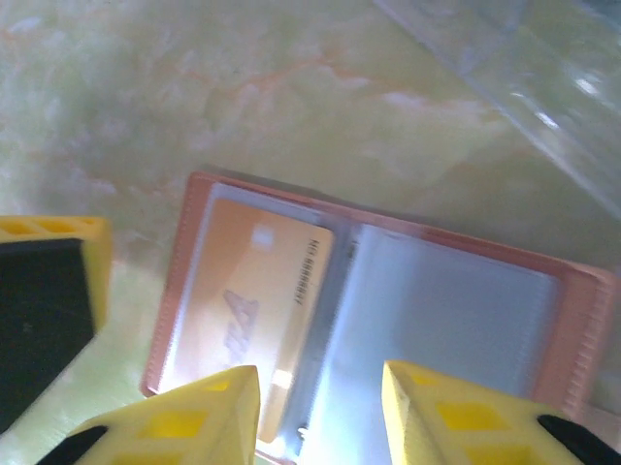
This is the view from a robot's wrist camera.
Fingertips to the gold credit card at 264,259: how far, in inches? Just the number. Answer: 2.8
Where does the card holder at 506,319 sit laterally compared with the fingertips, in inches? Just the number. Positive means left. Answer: -2.4
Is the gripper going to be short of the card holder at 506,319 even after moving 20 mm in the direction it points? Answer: Yes.
